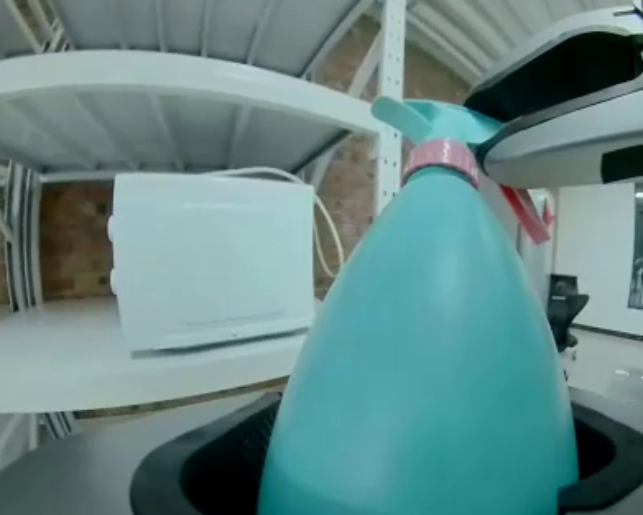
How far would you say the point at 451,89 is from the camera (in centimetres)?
143.2

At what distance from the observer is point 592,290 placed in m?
1.964

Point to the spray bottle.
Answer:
(418,423)

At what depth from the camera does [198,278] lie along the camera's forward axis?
1.193 feet

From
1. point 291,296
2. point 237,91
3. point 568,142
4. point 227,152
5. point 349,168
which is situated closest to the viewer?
point 568,142

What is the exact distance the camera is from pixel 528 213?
9.3 cm

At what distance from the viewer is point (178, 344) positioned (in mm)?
357

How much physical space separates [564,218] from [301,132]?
3.860m

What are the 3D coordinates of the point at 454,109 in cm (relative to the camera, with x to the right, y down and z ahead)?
(6.5, -8.0, 10.8)

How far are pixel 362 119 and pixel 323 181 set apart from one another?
716mm

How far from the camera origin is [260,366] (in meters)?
0.378

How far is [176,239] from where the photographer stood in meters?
0.349

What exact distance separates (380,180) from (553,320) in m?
1.781

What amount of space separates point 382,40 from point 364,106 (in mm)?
213

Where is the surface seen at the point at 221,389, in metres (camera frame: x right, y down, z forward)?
(-0.158, 0.191, 0.355)

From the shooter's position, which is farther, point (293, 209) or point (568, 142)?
point (293, 209)

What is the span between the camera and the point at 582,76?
0.061 m

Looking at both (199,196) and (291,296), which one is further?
(291,296)
